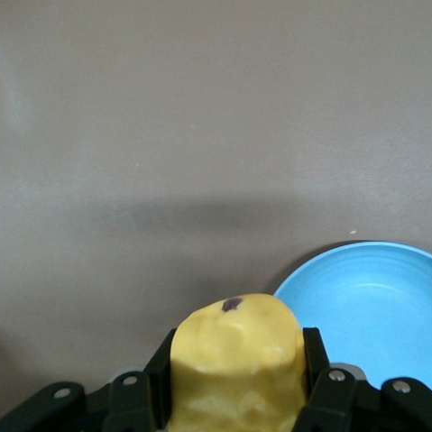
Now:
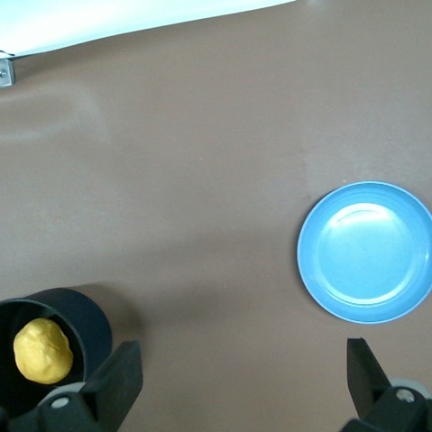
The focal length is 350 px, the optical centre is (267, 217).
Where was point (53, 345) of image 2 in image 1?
out of view
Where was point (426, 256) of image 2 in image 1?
out of view
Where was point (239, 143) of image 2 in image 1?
[197, 149]
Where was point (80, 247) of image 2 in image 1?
out of view
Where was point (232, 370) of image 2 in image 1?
out of view
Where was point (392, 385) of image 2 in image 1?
on the gripper
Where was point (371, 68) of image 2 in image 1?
[426, 53]
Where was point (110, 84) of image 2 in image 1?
[20, 34]
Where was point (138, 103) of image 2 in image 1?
[57, 68]
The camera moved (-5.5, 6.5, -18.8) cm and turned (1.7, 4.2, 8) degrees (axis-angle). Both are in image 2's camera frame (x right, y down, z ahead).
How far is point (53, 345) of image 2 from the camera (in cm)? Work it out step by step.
Match in image 1: out of view, so can't triangulate
Estimated depth ≈ 48.0 cm
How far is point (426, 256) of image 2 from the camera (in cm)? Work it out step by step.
Match in image 1: out of view, so can't triangulate
Estimated depth ≈ 48.8 cm
